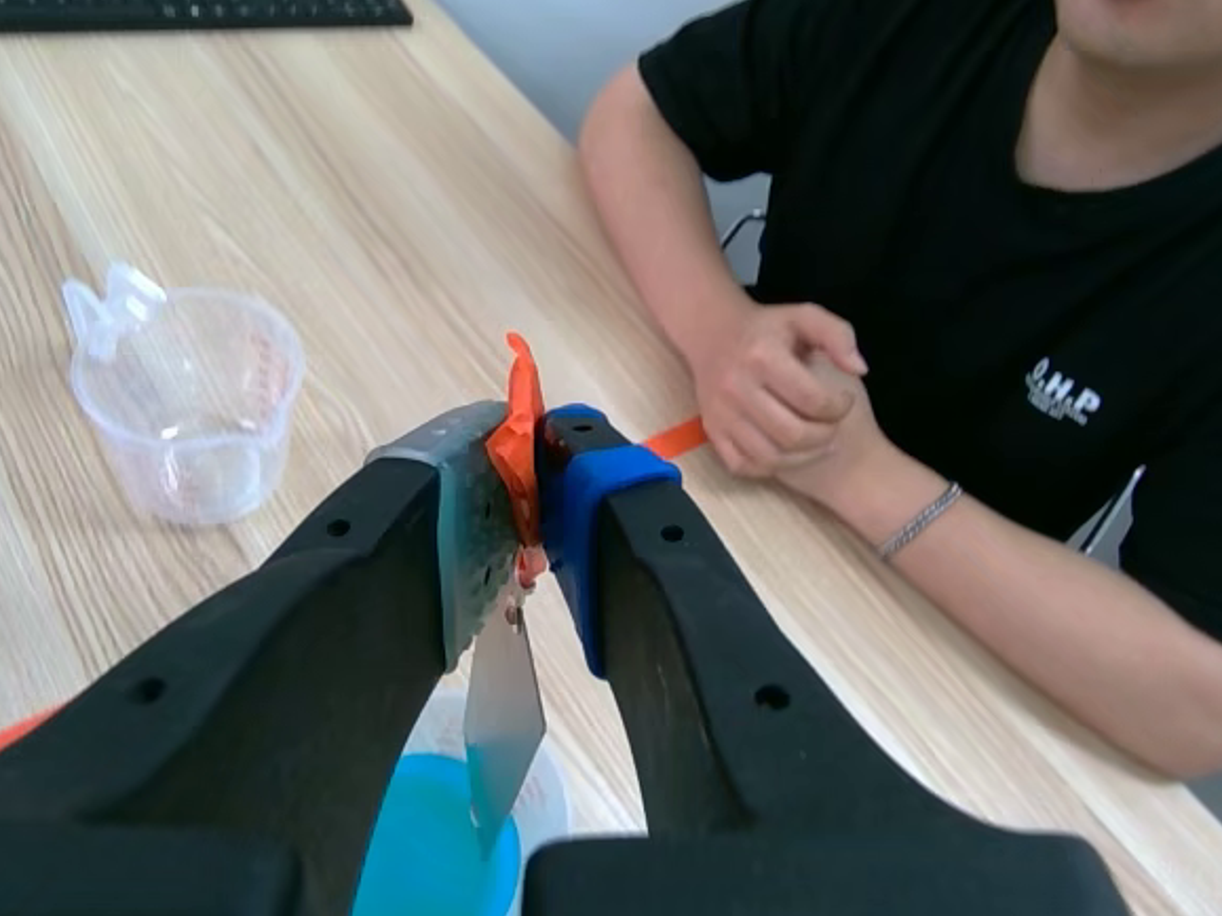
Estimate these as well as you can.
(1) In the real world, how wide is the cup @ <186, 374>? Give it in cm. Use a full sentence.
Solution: A gripper closing on the cup @ <186, 374> needs an opening of about 8.8 cm.
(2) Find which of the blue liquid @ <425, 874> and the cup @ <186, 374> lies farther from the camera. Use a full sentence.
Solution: Of the blue liquid @ <425, 874> and the cup @ <186, 374>, the one with the larger depth is the cup.
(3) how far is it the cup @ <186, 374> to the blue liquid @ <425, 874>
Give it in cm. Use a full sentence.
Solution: The blue liquid @ <425, 874> lies at a distance from the cup @ <186, 374> of about 26.2 cm.
